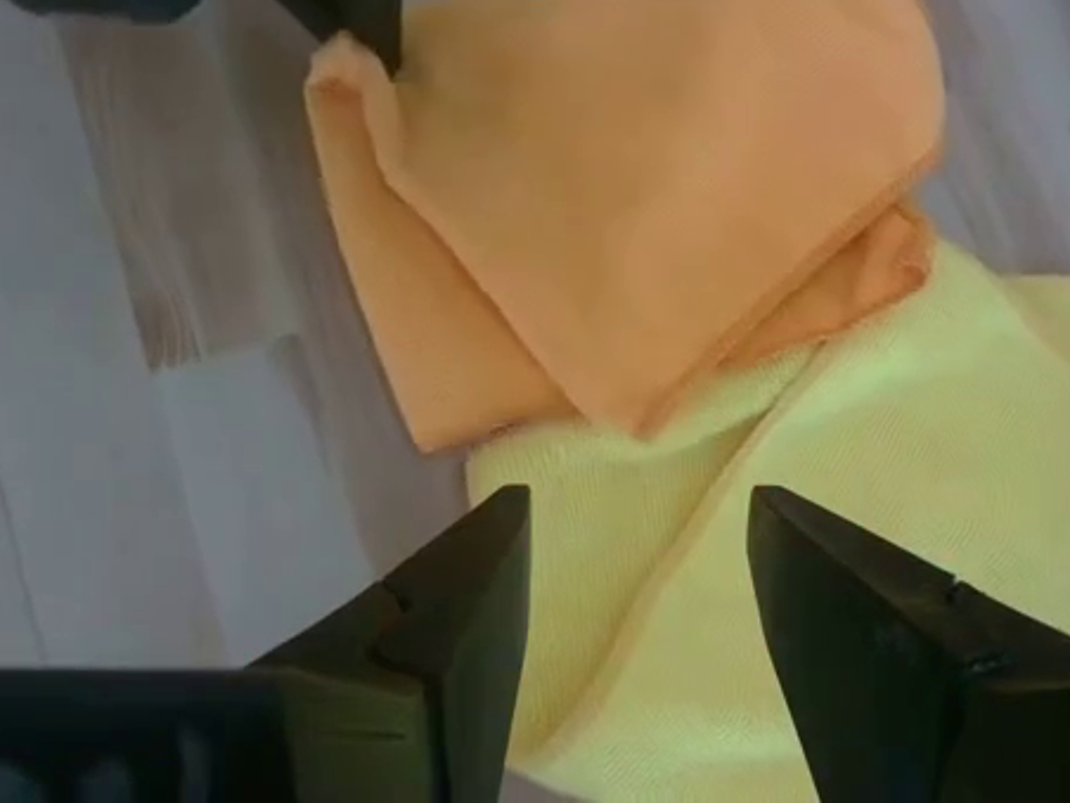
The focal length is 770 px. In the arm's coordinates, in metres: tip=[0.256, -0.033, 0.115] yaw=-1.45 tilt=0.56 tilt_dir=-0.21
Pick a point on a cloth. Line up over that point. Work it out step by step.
Cloth: at (995, 425)
Going straight down, the gripper lands at: (520, 513)
Gap right in the image ≈ 0.166 m
Gap up in the image ≈ 0.031 m
Image right, in the arm's axes = (cos(yaw), sin(yaw)) = (cos(-1.45), sin(-1.45)) = (0.121, -0.993)
Image up, in the arm's axes = (-sin(yaw), cos(yaw)) = (0.993, 0.121)
Move = gap right * image right + gap up * image up = 0.166 * (0.121, -0.993) + 0.031 * (0.993, 0.121) = (0.051, -0.161) m
Target = tip + move = (0.256, -0.033) + (0.051, -0.161) = (0.307, -0.194) m
Length of the move = sqrt(0.051^2 + (-0.161)^2) = 0.169 m
Lined up before moving (within 0.02 m)? 0.169 >= 0.02, so no
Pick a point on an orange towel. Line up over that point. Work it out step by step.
Orange towel: at (621, 174)
Going straight down, the gripper lands at: (520, 513)
Gap right in the image ≈ 0.030 m
Gap up in the image ≈ 0.110 m
Image right, in the arm's axes = (cos(yaw), sin(yaw)) = (cos(-1.45), sin(-1.45)) = (0.121, -0.993)
Image up, in the arm's axes = (-sin(yaw), cos(yaw)) = (0.993, 0.121)
Move = gap right * image right + gap up * image up = 0.030 * (0.121, -0.993) + 0.110 * (0.993, 0.121) = (0.113, -0.016) m
Target = tip + move = (0.256, -0.033) + (0.113, -0.016) = (0.369, -0.049) m
Length of the move = sqrt(0.113^2 + (-0.016)^2) = 0.114 m
Lined up before moving (within 0.02 m)? 0.114 >= 0.02, so no
